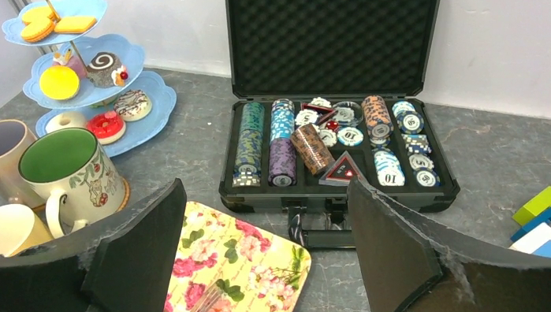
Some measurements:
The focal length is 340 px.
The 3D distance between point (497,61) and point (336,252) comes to 45 centimetres.
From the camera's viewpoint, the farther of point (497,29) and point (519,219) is point (497,29).
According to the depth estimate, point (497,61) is 60 centimetres from the camera.
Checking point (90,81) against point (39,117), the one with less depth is point (90,81).
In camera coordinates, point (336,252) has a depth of 47 centimetres.
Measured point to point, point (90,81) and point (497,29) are 69 centimetres apart.
